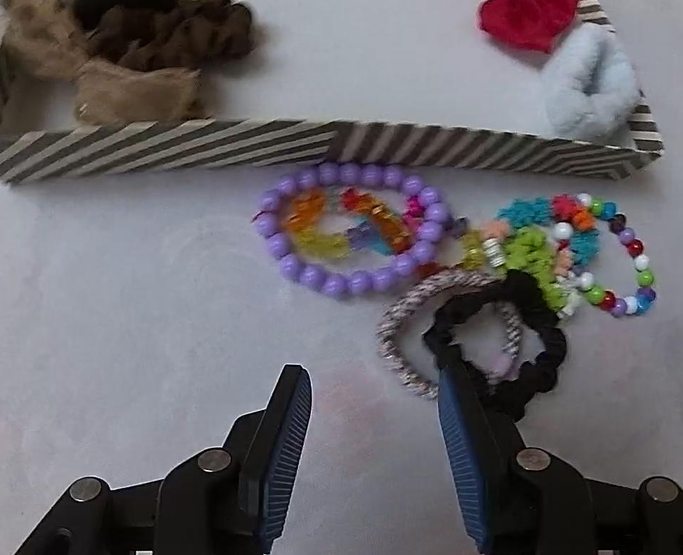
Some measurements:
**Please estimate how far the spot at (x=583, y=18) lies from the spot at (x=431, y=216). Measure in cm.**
20.1

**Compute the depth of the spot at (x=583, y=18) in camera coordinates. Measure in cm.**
22.3

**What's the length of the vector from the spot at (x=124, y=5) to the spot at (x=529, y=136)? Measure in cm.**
18.3

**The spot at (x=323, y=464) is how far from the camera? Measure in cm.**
15.2

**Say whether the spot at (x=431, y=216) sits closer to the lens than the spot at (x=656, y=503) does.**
no

